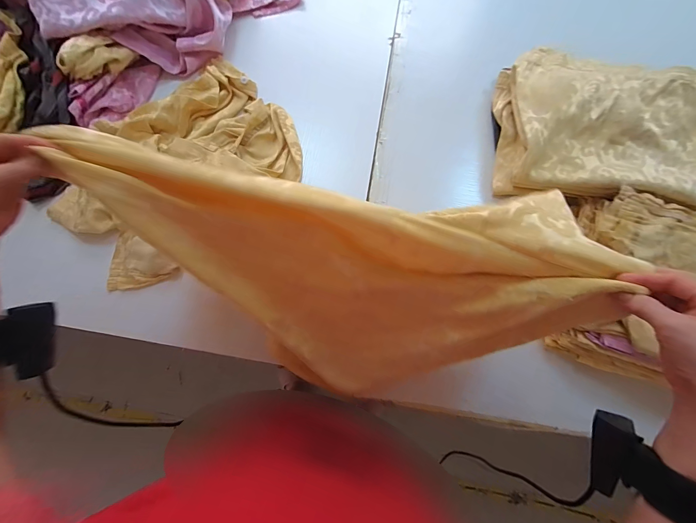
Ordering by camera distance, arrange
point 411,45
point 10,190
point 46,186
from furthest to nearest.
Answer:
point 411,45, point 46,186, point 10,190

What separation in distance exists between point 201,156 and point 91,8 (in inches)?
13.63

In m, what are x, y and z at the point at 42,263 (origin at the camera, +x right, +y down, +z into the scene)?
(-0.635, 0.005, 0.637)

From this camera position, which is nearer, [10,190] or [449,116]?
[10,190]

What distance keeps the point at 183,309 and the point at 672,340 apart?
2.136 feet

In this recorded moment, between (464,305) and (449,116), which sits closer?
(464,305)

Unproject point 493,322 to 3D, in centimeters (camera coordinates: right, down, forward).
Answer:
(16.5, 6.9, 34.7)

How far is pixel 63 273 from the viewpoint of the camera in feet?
2.221

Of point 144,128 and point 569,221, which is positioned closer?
point 569,221

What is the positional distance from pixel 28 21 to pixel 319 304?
2.804 ft

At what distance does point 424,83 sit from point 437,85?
31mm

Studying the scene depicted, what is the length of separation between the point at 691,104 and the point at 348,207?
28.08 inches

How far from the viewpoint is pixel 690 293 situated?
0.875 ft

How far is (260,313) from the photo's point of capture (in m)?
0.408

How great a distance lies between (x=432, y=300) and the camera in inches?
14.90

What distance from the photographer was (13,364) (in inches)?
11.50

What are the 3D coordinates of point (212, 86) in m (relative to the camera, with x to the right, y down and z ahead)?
(-0.285, -0.368, 0.645)

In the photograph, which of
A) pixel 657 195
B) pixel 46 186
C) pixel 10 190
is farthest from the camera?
pixel 46 186

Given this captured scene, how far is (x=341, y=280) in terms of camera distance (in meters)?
0.401

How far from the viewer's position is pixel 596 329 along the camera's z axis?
48.8 centimetres

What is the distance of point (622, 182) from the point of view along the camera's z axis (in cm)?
52.5

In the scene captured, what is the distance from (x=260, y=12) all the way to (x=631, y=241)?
89.7 cm

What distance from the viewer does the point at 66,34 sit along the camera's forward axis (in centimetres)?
59.3
